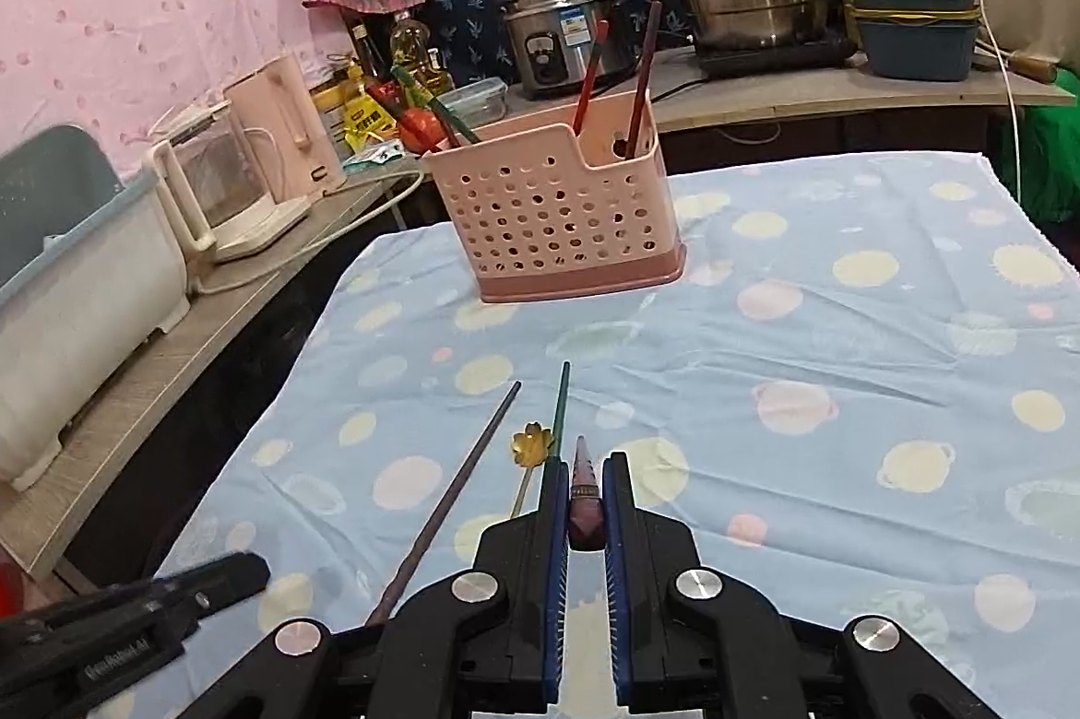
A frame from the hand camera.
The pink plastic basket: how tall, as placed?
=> ~0.139 m
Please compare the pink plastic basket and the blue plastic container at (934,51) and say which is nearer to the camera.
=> the pink plastic basket
